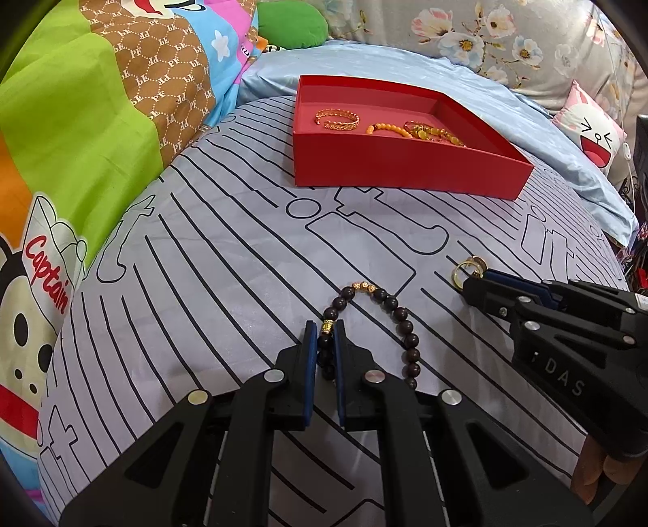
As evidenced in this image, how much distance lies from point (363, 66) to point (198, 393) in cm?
63.8

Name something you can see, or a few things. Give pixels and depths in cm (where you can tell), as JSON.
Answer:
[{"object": "red tray", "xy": [405, 161], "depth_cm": 18.0}, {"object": "pale blue sheet", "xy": [567, 154]}, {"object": "green cushion", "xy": [292, 20]}, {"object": "colourful cartoon quilt", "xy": [81, 121]}, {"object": "white cartoon pillow", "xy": [591, 129]}, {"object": "dark wooden bead bracelet", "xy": [388, 320]}]

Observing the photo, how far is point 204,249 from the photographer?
0.509 feet

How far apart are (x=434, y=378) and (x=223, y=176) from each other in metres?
0.225

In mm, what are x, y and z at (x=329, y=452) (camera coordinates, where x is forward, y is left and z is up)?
(91, -3, -87)

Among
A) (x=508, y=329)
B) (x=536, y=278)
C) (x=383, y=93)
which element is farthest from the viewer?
(x=383, y=93)

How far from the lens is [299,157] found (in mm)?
174

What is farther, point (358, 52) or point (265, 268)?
point (358, 52)

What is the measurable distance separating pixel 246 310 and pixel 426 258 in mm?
120

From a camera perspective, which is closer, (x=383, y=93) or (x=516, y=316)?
(x=516, y=316)

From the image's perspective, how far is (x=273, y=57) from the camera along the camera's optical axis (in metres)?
0.486

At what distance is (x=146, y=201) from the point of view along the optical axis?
0.184 m

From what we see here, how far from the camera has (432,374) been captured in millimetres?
115

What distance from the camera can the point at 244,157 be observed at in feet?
0.736

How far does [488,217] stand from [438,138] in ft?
0.521

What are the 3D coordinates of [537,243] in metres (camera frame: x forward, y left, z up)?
(0.177, -0.210, 0.020)

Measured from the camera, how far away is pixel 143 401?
0.309ft

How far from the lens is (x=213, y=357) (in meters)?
0.116
